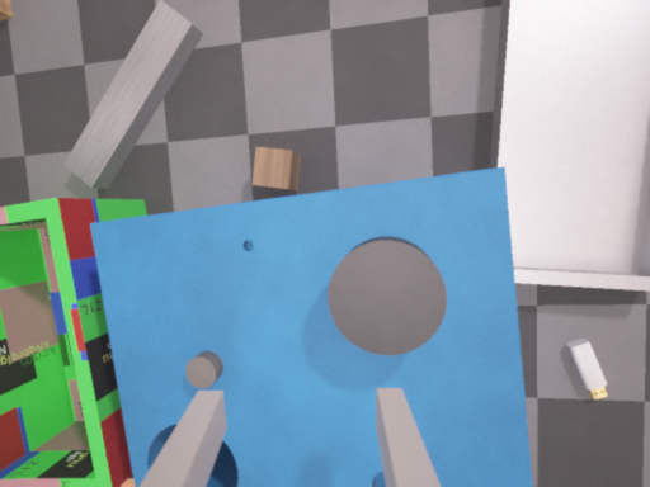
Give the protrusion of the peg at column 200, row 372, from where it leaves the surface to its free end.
7 mm.
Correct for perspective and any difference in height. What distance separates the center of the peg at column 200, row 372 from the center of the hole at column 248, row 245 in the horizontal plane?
56 mm.
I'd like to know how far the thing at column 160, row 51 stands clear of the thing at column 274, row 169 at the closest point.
76 mm.
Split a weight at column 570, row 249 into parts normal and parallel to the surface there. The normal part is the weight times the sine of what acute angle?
90°.
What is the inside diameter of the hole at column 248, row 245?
5 mm.
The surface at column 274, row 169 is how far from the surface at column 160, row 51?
101 mm.
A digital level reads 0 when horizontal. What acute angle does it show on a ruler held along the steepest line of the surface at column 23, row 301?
90°.
